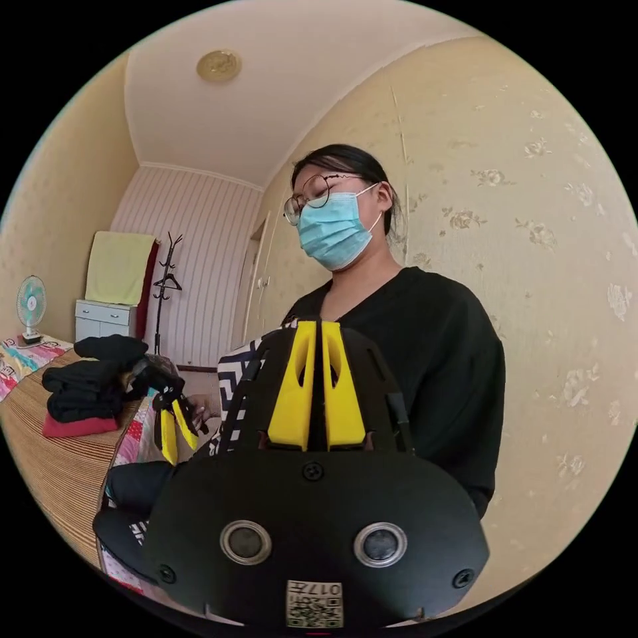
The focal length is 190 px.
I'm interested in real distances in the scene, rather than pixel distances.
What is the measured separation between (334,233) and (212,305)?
293.7 cm

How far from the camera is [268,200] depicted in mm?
2358

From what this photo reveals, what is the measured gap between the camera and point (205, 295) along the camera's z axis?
2.578m

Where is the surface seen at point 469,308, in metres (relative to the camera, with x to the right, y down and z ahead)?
(0.214, -0.025, 0.223)

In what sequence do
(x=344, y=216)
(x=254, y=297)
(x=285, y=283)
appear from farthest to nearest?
(x=254, y=297), (x=285, y=283), (x=344, y=216)

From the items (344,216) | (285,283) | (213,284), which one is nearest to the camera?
(344,216)

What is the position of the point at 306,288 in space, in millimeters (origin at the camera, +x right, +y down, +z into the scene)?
(-84, -204, 1018)

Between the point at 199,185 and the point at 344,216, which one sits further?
the point at 199,185

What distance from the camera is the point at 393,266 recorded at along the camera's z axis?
1.149 ft

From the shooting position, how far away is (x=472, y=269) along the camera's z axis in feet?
1.181

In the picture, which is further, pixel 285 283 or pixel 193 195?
pixel 193 195

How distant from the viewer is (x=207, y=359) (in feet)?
8.988

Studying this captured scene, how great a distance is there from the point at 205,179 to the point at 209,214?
729 mm

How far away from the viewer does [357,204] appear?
299 millimetres

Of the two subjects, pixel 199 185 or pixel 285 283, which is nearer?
pixel 285 283

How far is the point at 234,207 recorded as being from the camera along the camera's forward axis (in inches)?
103.24

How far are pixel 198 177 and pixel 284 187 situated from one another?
6.272ft

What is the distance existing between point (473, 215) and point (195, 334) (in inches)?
129.20

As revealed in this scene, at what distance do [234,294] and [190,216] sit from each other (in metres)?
1.493

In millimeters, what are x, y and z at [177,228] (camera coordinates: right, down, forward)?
(-2217, -1472, 2136)

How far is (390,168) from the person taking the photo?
0.582 m

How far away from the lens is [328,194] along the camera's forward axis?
299 millimetres

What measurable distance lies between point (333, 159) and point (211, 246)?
298.2cm
